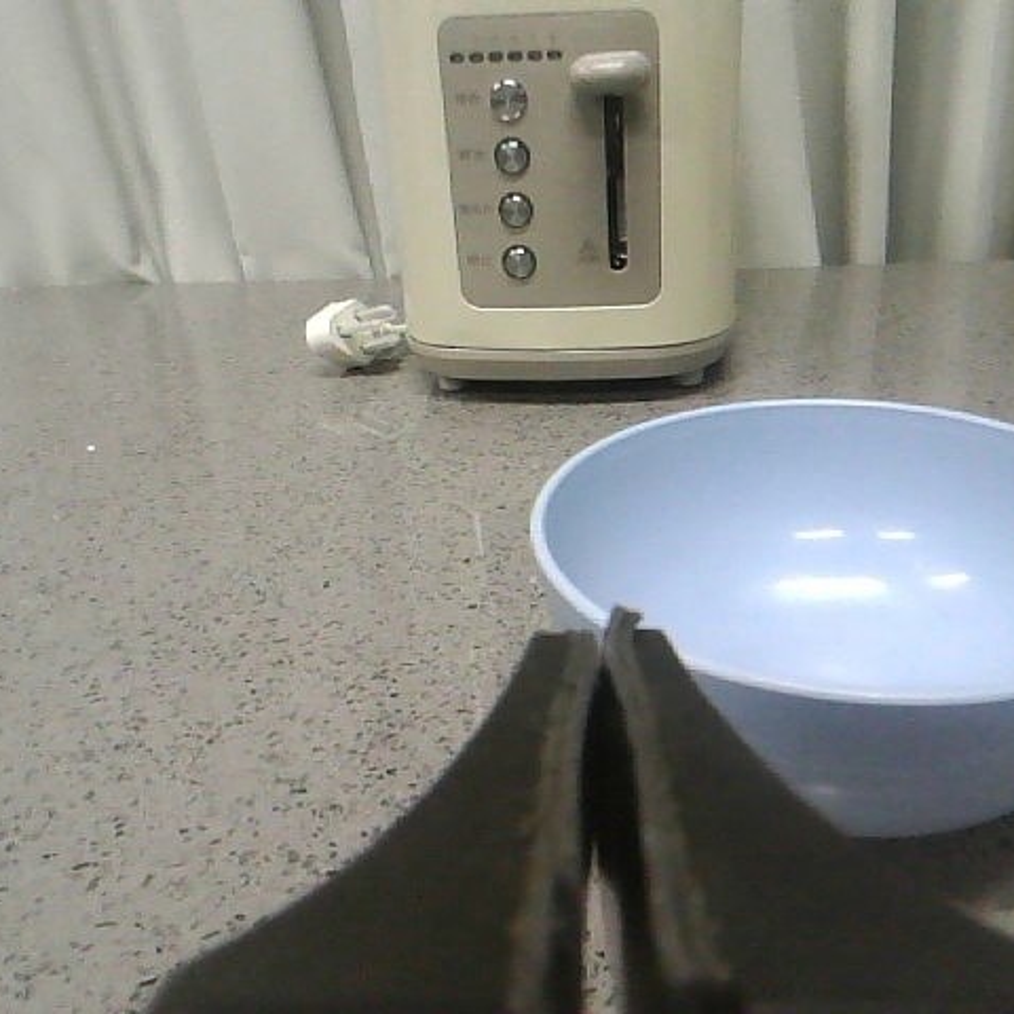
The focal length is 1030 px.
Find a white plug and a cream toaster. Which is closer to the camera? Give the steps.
White plug: at (353, 332), depth ≈ 48.8 cm
Cream toaster: at (562, 191), depth ≈ 41.0 cm
Comparison: 41.0 < 48.8
Closer to the camera: cream toaster
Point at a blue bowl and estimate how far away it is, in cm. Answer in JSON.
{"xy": [869, 590], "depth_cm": 27.8}
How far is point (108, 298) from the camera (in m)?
0.67
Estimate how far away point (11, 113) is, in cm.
65.8
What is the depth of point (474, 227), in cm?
42.0
